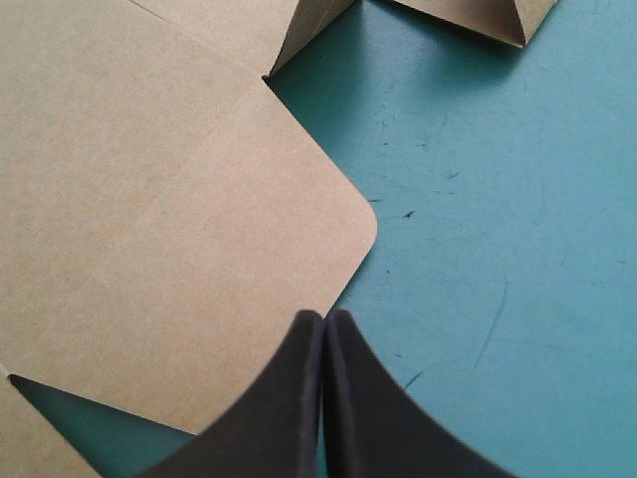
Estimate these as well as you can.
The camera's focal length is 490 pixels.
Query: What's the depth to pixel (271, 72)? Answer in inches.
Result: The camera is 10.8 inches from pixel (271, 72).
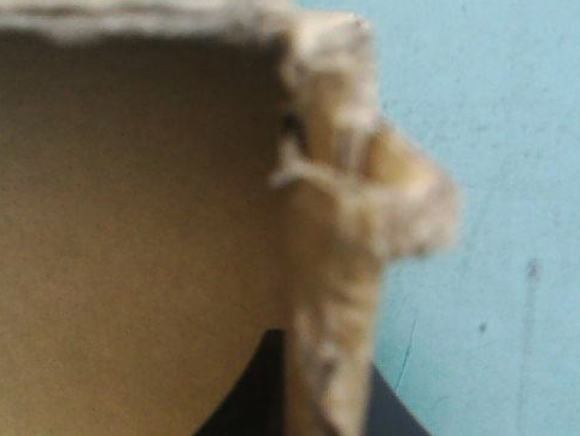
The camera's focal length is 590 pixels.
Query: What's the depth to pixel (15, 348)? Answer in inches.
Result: The camera is 6.6 inches from pixel (15, 348).
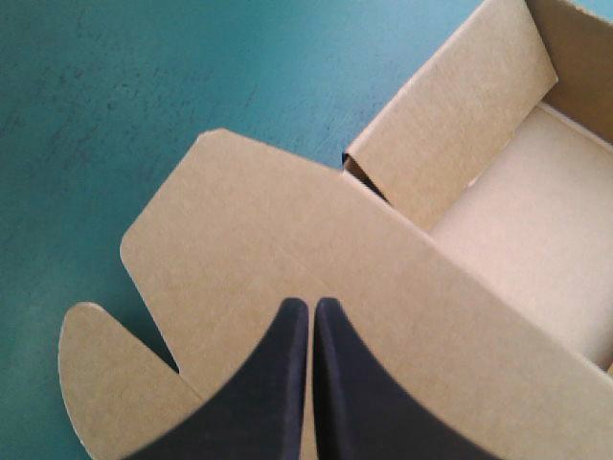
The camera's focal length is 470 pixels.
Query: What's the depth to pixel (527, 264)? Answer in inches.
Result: The camera is 14.9 inches from pixel (527, 264).
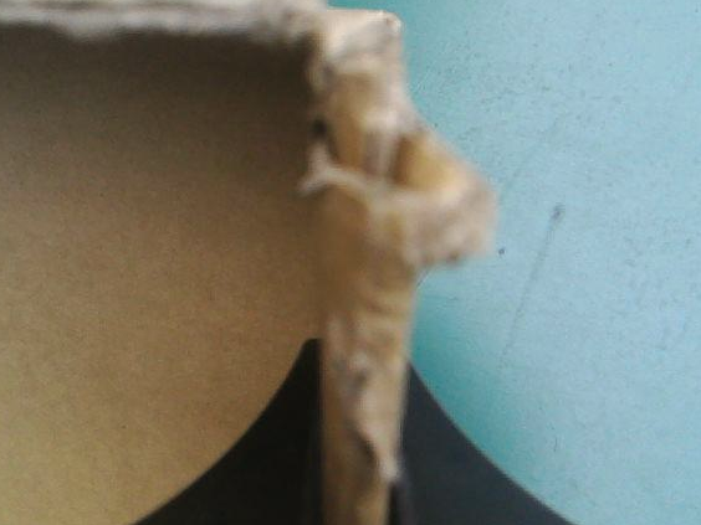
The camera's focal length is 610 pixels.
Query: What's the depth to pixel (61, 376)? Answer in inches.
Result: The camera is 6.3 inches from pixel (61, 376).
